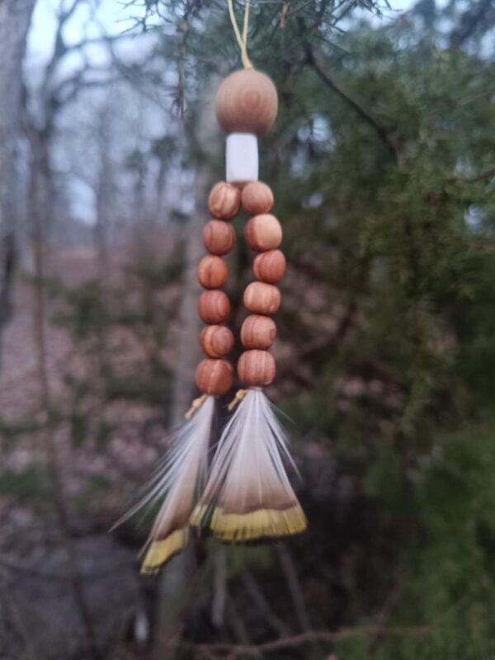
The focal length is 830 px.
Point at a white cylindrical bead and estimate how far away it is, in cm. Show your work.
Location: (242, 157)
Endpoints: (241, 182), (242, 133)
Size in pixels = sqrt((242 - 241)**2 + (182 - 133)**2) = 49 px
True size ~ 1.6 cm
Depth = focal length * true size / size in pixels = 830 * 1.6 / 49 = 27.1 cm
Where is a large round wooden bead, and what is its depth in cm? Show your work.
Location: (247, 102)
Endpoints: (237, 132), (256, 71)
Size in pixels = sqrt((256 - 237)**2 + (132 - 71)**2) = 64 px
True size ~ 2.0 cm
Depth = focal length * true size / size in pixels = 830 * 2.0 / 64 = 25.9 cm
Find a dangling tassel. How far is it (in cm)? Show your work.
Location: (176, 485)
Endpoints: (150, 572), (206, 396)
Size in pixels = sqrt((206 - 150)**2 + (572 - 396)**2) = 185 px
True size ~ 6.1 cm
Depth = focal length * true size / size in pixels = 830 * 6.1 / 185 = 27.4 cm
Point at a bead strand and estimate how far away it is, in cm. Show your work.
Location: (212, 295)
Endpoints: (212, 394), (222, 181)
Size in pixels = sqrt((222 - 212)**2 + (394 - 181)**2) = 213 px
True size ~ 7.0 cm
Depth = focal length * true size / size in pixels = 830 * 7.0 / 213 = 27.3 cm
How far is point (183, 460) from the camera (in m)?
0.277
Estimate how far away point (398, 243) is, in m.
0.300
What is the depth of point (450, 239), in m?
0.294
